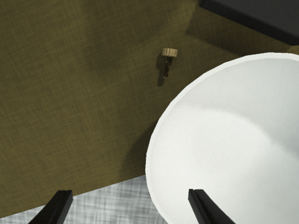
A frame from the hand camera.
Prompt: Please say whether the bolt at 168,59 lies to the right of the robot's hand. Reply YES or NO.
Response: YES

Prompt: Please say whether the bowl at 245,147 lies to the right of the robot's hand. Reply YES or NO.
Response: YES

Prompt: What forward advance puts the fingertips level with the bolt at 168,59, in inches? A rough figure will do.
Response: The bolt at 168,59 is 4 inches ahead.

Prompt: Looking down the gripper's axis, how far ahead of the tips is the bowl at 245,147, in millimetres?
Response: Looks like 93 millimetres.

